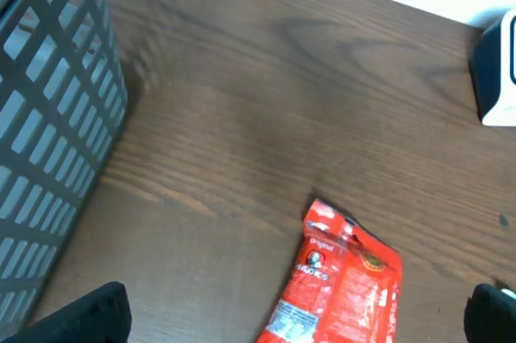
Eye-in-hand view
Where would you grab the grey basket at pixel <20, 97>, its left or right side, to pull it out toward the nearest side edge of the image?
=> left
If I poke the grey basket at pixel <20, 97> on its right side, will it slide toward the centre of the photo?
=> no
